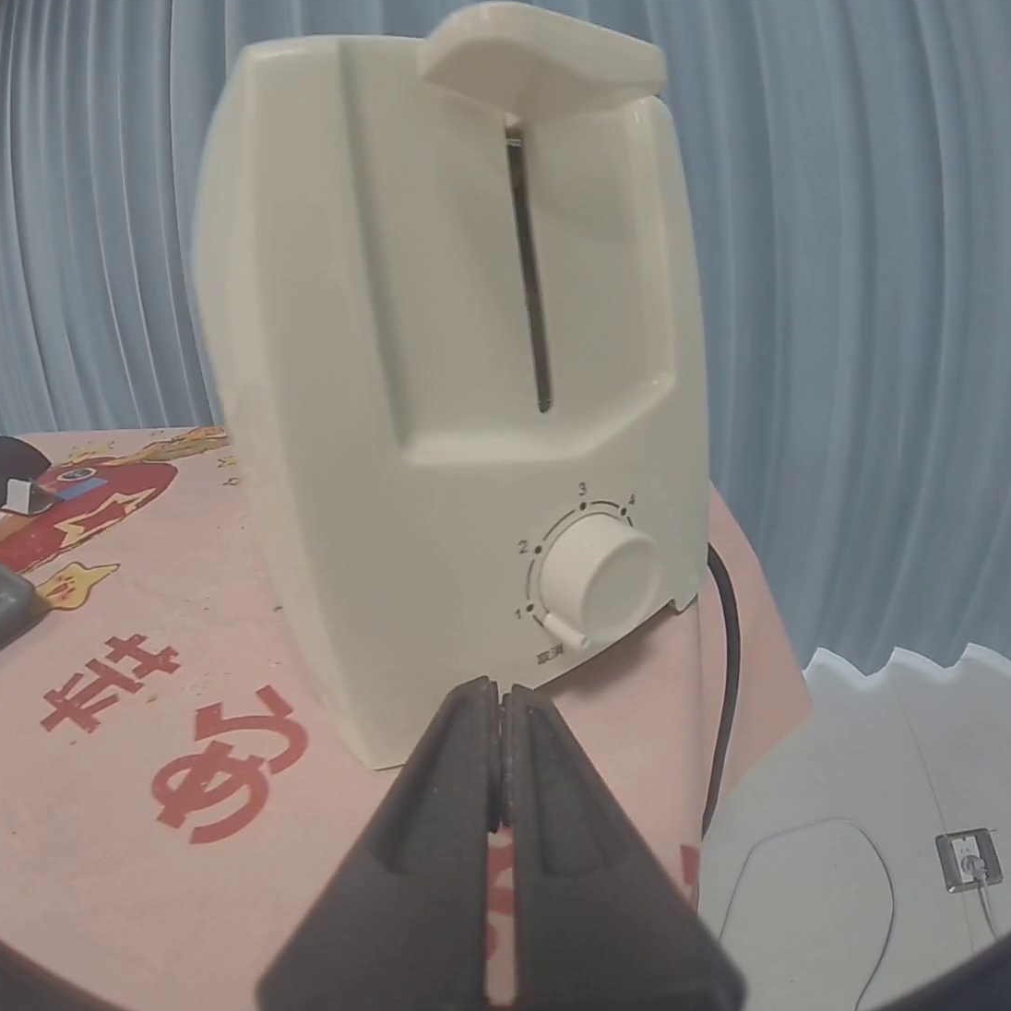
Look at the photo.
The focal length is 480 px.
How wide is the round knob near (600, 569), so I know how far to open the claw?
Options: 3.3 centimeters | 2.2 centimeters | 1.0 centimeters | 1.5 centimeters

3.3 centimeters

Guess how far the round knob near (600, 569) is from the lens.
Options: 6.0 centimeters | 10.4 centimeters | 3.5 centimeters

10.4 centimeters

